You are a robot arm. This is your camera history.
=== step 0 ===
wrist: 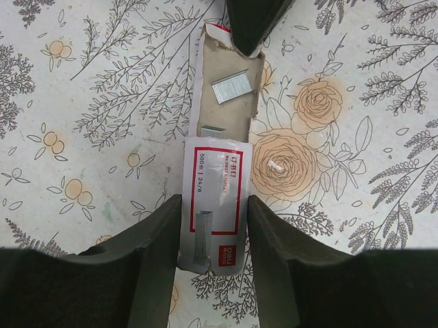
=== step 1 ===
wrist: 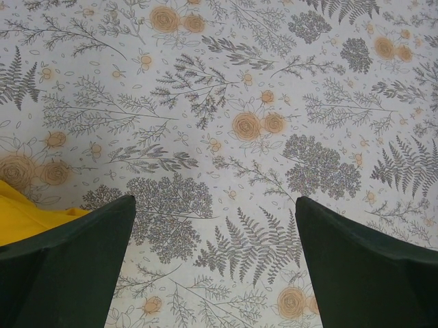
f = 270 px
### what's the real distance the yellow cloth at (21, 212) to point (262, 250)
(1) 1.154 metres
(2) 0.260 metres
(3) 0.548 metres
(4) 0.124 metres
(2) 0.260 metres

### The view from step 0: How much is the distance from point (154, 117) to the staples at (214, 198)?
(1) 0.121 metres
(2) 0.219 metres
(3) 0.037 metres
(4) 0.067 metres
(4) 0.067 metres

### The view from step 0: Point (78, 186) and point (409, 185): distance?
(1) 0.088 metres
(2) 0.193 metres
(2) 0.193 metres

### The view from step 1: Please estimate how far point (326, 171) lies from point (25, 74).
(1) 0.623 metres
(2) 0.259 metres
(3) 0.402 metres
(3) 0.402 metres

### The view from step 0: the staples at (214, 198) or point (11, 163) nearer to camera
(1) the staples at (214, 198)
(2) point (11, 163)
(1) the staples at (214, 198)

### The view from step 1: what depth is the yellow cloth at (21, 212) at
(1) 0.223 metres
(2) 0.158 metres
(1) 0.223 metres

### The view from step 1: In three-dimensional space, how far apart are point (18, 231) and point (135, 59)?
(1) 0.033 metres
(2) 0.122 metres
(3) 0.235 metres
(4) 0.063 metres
(3) 0.235 metres

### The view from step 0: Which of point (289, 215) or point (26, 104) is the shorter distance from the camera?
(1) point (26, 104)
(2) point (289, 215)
(2) point (289, 215)

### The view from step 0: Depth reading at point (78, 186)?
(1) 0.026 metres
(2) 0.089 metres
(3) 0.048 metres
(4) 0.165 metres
(4) 0.165 metres

